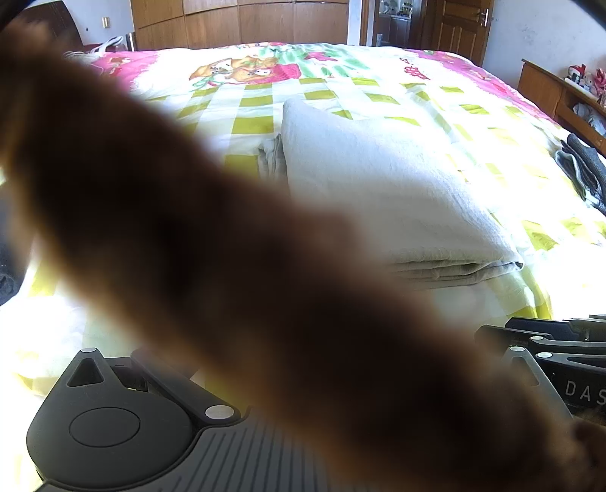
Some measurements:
- At what distance from the camera does point 494,222 appear, in inches? Just the number.
= 8.4
- what is distance of point 483,279 to the camera
Answer in inches. Just the number.
= 7.8
- distance camera point 449,275
Answer in inches. Just the number.
= 7.6
